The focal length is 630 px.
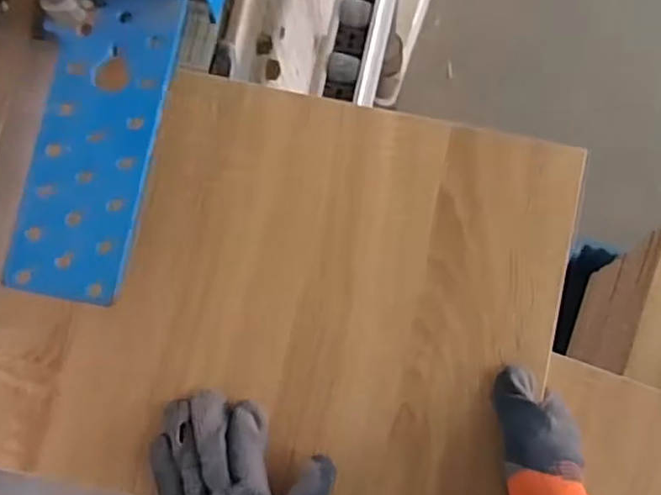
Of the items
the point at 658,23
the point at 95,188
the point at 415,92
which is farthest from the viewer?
the point at 415,92

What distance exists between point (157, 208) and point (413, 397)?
250 millimetres

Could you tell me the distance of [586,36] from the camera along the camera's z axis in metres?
1.39

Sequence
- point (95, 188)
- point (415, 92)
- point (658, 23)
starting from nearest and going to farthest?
1. point (95, 188)
2. point (658, 23)
3. point (415, 92)

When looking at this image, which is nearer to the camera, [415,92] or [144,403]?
[144,403]

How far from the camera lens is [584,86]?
143.1 centimetres

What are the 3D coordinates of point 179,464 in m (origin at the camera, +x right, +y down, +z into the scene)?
(-0.106, 0.157, 0.448)

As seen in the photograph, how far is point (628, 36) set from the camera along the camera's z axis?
1315 millimetres

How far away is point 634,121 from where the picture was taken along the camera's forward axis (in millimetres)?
1341

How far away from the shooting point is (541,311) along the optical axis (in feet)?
1.55

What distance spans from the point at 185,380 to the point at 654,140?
1181 millimetres

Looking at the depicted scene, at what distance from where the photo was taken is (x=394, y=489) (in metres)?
0.45

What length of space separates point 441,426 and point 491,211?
0.562 ft

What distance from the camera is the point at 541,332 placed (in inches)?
18.43

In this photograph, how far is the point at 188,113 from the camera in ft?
1.74

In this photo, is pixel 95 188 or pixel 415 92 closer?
pixel 95 188

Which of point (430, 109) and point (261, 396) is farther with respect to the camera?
point (430, 109)

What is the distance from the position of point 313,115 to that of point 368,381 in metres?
0.21

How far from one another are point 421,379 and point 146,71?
296 millimetres

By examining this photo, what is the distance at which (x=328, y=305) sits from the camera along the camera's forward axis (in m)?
0.49

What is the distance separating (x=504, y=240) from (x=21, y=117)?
37.5 centimetres

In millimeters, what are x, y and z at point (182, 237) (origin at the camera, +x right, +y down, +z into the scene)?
(-114, -4, 516)

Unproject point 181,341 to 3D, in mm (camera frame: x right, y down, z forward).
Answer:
(-113, 76, 496)
